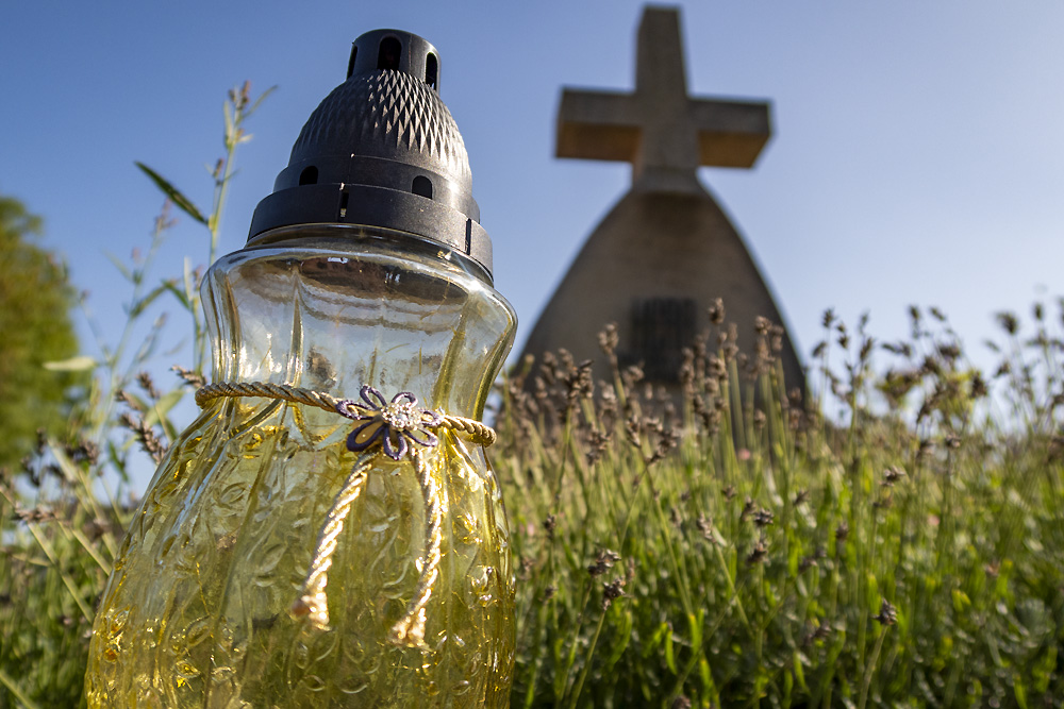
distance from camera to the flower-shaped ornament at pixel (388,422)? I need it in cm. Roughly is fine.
24 centimetres or so.
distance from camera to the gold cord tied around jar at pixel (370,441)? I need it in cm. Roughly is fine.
24 centimetres or so.
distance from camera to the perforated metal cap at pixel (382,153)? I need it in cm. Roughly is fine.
27 centimetres or so.
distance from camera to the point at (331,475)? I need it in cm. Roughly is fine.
25 centimetres or so.
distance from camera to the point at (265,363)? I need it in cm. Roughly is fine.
27 centimetres or so.
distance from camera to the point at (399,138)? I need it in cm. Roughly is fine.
27 centimetres or so.
